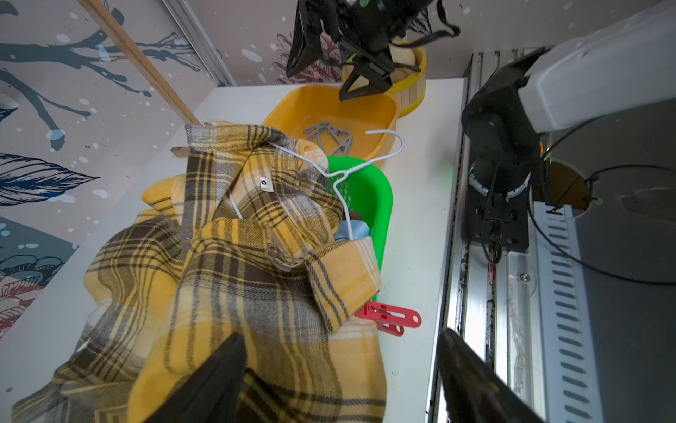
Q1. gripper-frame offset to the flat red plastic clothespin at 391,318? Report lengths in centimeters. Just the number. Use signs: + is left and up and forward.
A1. (-4.3, -6.9, 6.7)

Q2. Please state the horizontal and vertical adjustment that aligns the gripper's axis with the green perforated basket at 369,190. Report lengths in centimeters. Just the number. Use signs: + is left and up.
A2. (-3.9, -2.5)

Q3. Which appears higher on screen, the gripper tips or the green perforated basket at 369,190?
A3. The green perforated basket at 369,190

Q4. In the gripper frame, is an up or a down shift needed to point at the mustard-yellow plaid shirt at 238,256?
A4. down

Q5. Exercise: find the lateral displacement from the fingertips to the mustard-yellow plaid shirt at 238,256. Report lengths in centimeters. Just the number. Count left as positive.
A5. 7.2

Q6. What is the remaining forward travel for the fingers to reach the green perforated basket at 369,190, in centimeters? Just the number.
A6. 20.0

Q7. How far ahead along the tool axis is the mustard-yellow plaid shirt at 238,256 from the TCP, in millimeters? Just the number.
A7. 78

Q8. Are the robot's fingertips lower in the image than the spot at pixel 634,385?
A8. No

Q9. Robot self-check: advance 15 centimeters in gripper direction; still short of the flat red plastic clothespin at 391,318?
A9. No

